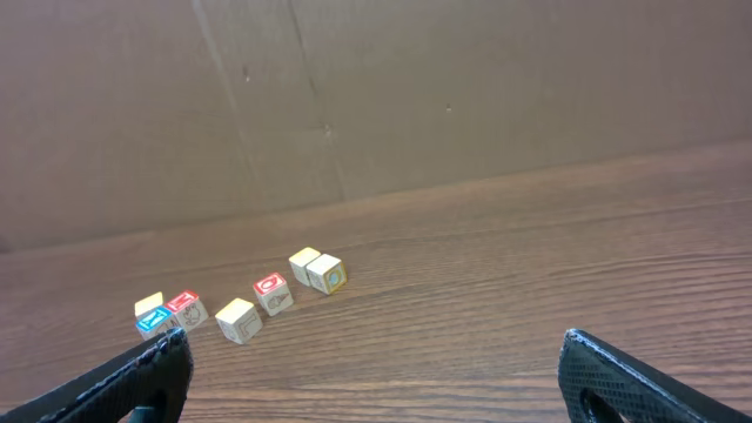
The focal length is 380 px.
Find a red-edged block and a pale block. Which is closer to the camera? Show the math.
Red-edged block: pixel (186, 306), depth ≈ 41.7 cm
Pale block: pixel (239, 319), depth ≈ 37.9 cm
Depths: 37.9 < 41.7
Answer: pale block
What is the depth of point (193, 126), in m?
0.636
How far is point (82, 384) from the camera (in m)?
0.064
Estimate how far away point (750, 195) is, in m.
0.419
